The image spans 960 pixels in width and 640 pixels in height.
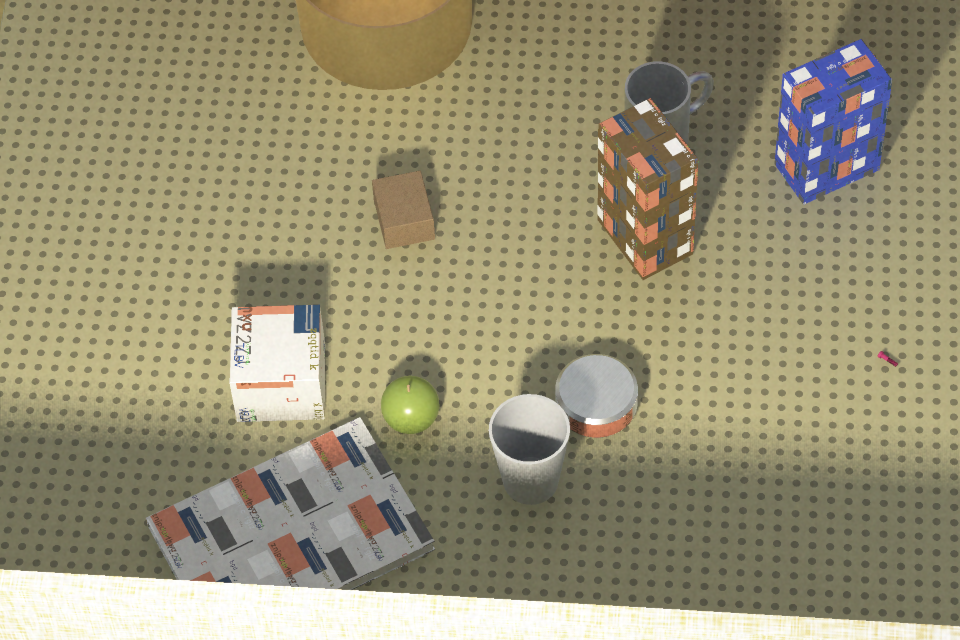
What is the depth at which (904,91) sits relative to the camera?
10.921 ft

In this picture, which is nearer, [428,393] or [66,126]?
[428,393]

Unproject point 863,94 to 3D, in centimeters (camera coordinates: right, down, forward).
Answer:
(39.9, -23.4, 312.9)

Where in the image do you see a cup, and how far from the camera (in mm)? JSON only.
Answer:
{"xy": [529, 446], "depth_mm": 3074}

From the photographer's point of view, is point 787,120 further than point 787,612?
Yes

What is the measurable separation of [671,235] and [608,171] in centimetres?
9.7

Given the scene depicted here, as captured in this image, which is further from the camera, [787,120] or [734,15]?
[734,15]

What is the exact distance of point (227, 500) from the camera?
305.5 centimetres

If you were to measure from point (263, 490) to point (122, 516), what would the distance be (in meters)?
0.15

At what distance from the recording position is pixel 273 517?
3.04 metres

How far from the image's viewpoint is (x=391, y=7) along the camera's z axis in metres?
3.41

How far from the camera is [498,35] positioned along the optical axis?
11.111 ft

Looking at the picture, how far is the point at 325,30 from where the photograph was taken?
329.0 cm

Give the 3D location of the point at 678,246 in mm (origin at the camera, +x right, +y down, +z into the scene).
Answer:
(210, -78, 3189)

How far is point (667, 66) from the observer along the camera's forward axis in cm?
324.5

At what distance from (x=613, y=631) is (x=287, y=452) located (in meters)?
0.57

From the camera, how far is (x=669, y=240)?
3.17 meters

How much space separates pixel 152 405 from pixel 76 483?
11.7cm
